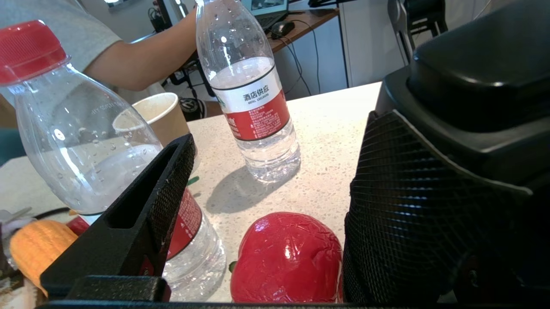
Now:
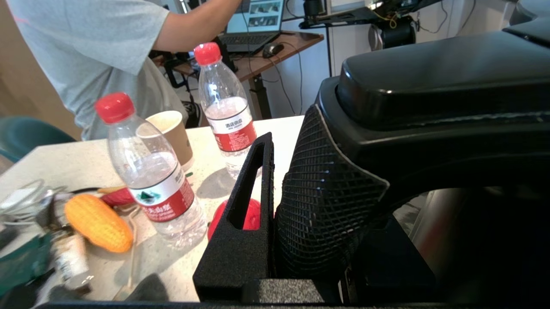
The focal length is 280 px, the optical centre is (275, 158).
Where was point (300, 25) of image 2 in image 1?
[310, 3]
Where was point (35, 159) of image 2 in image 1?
[6, 173]
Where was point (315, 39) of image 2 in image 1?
[330, 14]
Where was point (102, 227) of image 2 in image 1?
hidden
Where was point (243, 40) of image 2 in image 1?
hidden
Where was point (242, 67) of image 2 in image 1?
hidden
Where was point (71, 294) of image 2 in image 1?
out of view
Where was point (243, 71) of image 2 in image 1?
hidden
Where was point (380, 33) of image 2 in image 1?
[403, 1]
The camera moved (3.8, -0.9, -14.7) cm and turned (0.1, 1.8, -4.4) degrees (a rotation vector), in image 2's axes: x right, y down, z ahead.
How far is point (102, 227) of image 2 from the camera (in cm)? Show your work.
Same point in image 1: hidden, so can't triangulate
Estimated depth ≈ 37.6 cm
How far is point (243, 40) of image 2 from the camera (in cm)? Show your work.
Same point in image 1: hidden, so can't triangulate
Estimated depth ≈ 127.4 cm
